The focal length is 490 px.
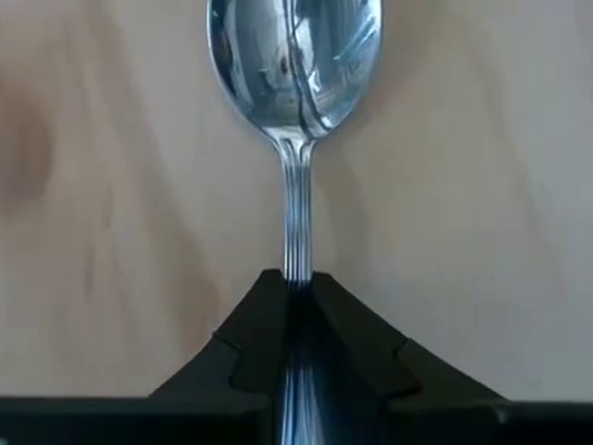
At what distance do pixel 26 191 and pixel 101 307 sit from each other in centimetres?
2.9

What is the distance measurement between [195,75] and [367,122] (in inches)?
1.52

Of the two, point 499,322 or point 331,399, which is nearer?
point 331,399

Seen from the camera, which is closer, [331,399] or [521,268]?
[331,399]

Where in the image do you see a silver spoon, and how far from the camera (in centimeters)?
[293, 33], 10.0 centimeters

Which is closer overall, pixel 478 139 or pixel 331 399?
pixel 331 399

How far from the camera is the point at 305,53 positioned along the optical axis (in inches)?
3.96

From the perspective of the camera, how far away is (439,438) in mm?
49

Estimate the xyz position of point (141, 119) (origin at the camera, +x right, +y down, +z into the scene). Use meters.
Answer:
(-0.033, -0.022, 0.101)

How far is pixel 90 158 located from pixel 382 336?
0.224 ft

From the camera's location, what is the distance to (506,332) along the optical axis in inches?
4.35

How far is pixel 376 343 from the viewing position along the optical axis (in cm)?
7.5

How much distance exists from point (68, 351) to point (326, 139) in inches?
2.77

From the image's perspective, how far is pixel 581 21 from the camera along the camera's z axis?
117 mm

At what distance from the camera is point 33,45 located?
0.324 ft

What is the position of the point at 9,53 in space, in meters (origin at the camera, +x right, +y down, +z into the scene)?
(-0.061, -0.036, 0.098)

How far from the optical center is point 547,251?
0.113 meters

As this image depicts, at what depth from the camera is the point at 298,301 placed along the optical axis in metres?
0.101
